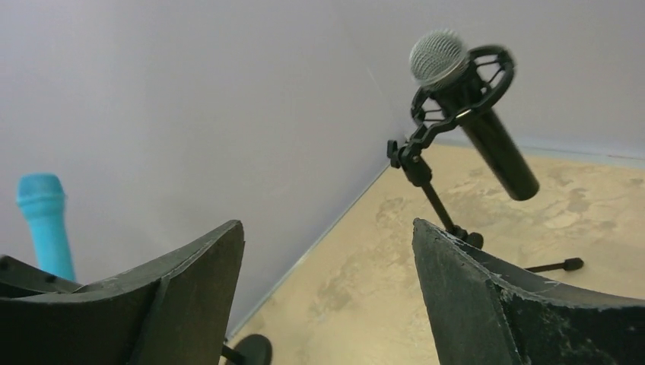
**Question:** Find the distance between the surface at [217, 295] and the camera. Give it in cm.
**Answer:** 11 centimeters

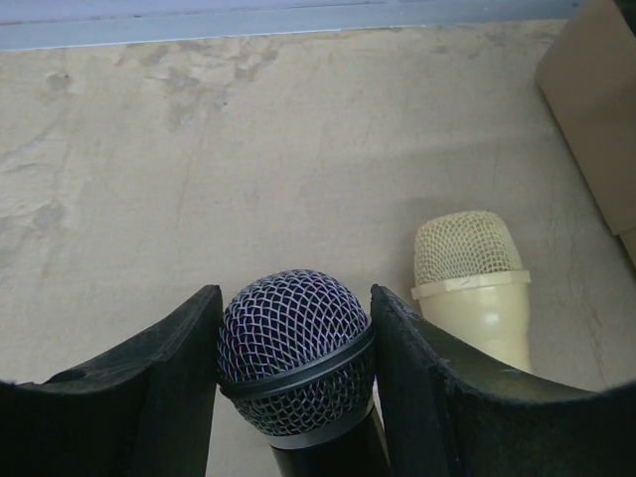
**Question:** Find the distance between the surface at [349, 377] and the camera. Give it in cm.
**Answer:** 11 centimeters

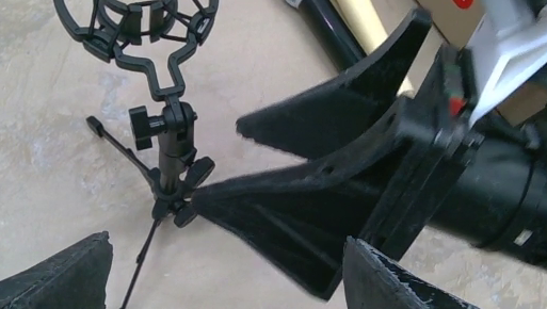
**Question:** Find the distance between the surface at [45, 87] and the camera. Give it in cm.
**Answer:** 44 centimeters

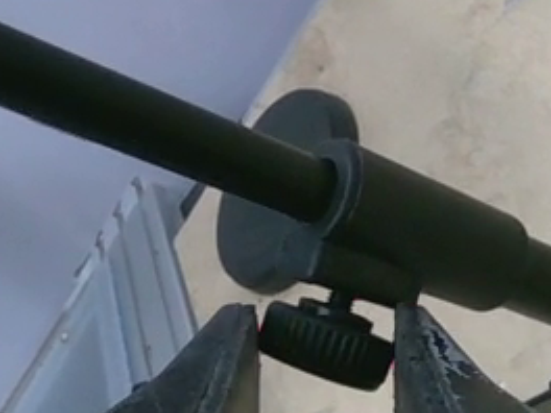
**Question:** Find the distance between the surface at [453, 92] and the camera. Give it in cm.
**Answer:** 39 centimeters

